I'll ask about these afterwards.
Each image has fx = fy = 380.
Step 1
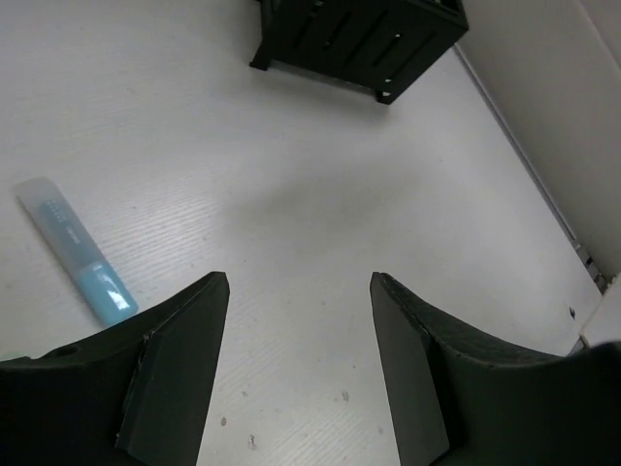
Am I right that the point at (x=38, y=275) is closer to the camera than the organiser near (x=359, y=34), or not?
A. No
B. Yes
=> B. Yes
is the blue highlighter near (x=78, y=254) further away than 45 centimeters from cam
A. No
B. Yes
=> A. No
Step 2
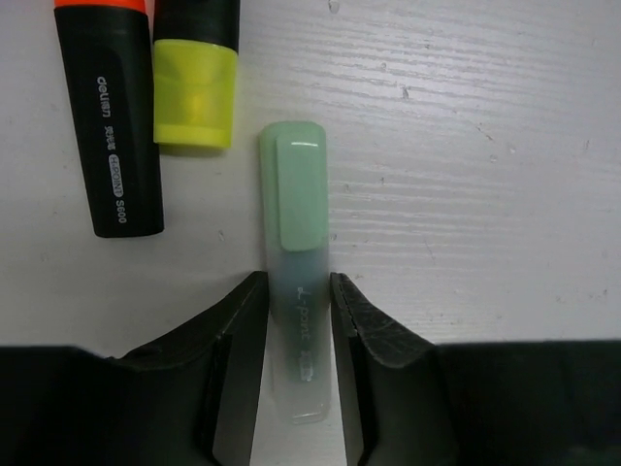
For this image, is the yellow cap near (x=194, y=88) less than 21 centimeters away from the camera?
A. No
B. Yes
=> B. Yes
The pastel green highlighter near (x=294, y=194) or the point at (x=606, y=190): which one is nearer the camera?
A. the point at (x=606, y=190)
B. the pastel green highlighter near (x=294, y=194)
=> B. the pastel green highlighter near (x=294, y=194)
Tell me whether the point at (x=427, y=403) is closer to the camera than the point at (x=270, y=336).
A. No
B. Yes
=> B. Yes
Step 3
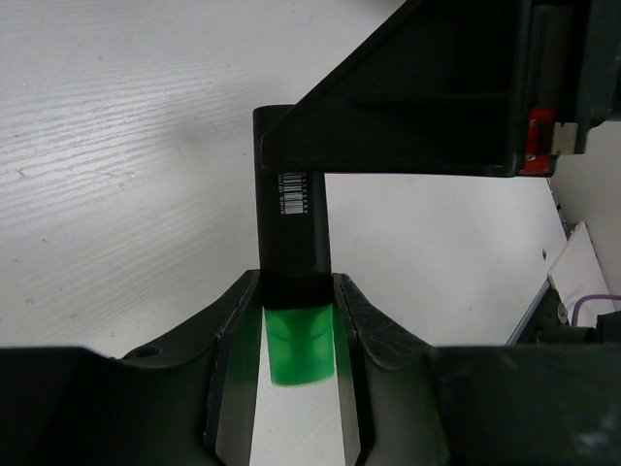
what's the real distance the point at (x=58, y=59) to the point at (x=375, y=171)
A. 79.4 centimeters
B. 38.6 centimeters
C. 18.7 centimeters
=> C. 18.7 centimeters
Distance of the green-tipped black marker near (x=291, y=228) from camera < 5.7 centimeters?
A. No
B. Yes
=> A. No
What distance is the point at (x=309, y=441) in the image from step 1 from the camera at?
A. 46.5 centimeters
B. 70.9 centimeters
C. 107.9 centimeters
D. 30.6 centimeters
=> D. 30.6 centimeters
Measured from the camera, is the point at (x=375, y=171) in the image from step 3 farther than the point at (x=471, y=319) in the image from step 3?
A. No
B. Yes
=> A. No
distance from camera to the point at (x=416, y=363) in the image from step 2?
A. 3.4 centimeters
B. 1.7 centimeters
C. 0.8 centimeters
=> A. 3.4 centimeters
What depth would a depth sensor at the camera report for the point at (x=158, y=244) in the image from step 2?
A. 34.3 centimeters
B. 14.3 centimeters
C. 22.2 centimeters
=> B. 14.3 centimeters
